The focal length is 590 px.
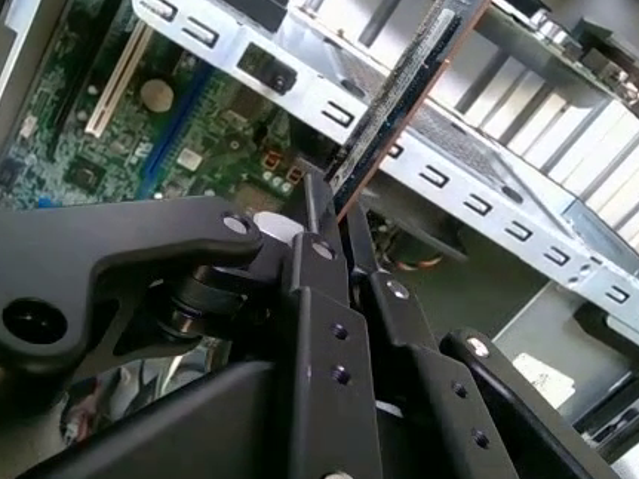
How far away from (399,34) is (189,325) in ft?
0.98

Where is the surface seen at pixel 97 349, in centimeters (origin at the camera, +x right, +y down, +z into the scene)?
(-3.4, 1.7, 8.9)

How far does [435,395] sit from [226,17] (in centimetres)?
14.6

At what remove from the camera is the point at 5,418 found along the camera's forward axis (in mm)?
64

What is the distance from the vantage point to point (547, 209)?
10.87 inches

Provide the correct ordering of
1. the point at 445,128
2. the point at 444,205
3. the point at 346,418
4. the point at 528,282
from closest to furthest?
the point at 346,418 < the point at 444,205 < the point at 528,282 < the point at 445,128

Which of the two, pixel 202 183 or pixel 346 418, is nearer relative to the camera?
pixel 346 418

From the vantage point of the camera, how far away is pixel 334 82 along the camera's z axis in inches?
8.11

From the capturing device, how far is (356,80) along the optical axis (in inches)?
9.46

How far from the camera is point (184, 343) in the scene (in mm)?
102

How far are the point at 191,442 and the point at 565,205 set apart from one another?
0.40 metres

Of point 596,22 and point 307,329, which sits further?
point 596,22

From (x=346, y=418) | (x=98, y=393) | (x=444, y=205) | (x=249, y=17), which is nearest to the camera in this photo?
(x=346, y=418)

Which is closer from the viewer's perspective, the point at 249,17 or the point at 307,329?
the point at 307,329

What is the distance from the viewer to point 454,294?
326mm

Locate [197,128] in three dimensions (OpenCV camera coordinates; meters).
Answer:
(-0.077, -0.070, 0.366)

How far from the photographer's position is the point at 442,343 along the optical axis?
0.384 feet

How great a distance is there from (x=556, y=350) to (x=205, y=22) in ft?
0.72

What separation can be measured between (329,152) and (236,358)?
14.3cm

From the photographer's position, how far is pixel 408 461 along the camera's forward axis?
8.3 cm

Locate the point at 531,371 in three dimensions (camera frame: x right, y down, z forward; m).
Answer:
(0.105, 0.065, 0.294)

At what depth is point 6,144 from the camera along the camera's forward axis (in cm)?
35.9

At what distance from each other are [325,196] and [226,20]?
3.21 inches
